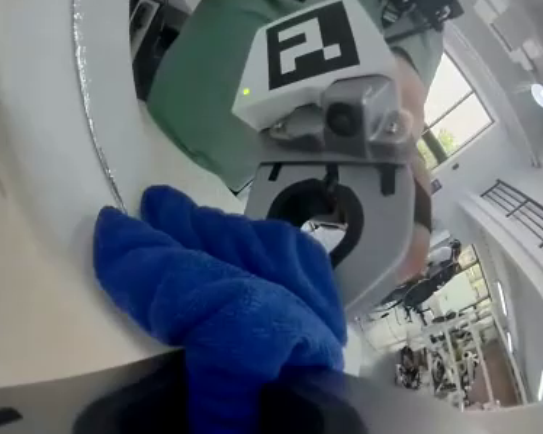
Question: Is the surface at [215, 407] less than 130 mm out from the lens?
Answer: yes

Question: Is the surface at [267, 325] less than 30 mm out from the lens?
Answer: no

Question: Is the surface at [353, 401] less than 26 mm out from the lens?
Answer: no

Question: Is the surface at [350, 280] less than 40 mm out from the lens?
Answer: no

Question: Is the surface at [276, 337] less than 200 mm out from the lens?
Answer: yes

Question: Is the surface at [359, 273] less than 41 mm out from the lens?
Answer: no

